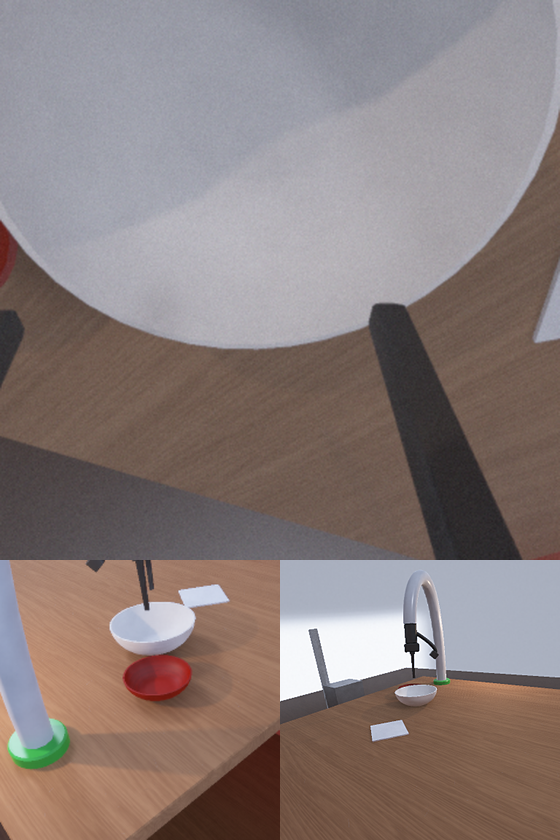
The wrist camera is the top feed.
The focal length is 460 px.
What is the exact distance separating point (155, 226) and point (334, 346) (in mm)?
147

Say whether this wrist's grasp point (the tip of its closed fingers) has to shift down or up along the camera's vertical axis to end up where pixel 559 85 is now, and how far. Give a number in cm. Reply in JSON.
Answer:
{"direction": "up", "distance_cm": 6.1}

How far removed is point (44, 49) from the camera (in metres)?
0.131

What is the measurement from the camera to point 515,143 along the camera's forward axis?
0.491 ft

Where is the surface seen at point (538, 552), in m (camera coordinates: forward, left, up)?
(0.670, -0.364, -0.384)

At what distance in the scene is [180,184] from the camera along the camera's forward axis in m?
0.192

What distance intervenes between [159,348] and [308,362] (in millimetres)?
96

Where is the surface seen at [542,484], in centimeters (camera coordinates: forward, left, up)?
(48.9, -26.9, -21.1)

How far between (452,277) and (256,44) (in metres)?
0.164

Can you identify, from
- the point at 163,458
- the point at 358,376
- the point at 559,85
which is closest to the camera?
the point at 559,85

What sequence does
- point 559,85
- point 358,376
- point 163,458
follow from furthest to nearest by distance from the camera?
point 163,458, point 358,376, point 559,85

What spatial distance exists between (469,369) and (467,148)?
0.202m

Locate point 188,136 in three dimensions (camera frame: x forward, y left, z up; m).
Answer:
(0.179, 0.036, 0.057)

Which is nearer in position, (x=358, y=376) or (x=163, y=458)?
(x=358, y=376)

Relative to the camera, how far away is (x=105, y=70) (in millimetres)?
152

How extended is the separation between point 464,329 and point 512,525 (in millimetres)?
426

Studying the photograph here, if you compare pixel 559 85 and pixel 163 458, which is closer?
pixel 559 85

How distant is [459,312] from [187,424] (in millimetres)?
206

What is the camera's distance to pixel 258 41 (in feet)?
0.521

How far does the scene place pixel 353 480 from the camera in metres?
0.438

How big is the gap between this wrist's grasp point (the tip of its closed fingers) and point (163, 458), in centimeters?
31.6

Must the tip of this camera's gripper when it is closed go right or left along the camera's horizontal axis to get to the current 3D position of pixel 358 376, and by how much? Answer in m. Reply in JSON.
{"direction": "right", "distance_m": 0.071}

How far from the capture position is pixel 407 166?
184 millimetres

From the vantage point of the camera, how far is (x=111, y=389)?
0.979ft

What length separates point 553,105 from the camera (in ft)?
0.436
